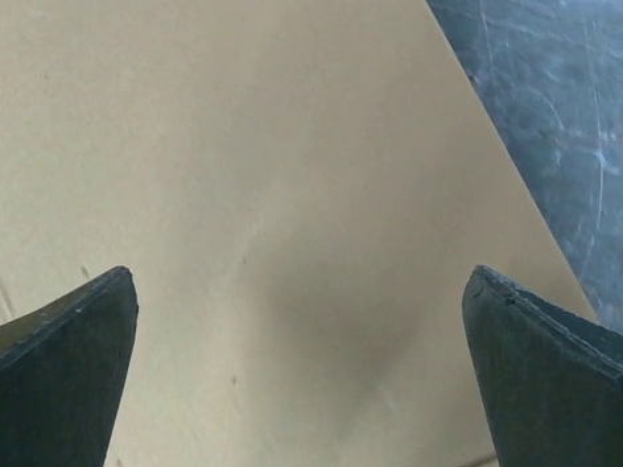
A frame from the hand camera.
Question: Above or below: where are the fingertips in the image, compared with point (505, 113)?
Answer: Below.

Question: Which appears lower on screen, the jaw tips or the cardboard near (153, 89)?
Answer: The jaw tips.

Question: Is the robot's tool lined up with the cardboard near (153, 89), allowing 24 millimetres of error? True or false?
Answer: False.

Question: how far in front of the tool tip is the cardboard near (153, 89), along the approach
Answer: 79 millimetres.

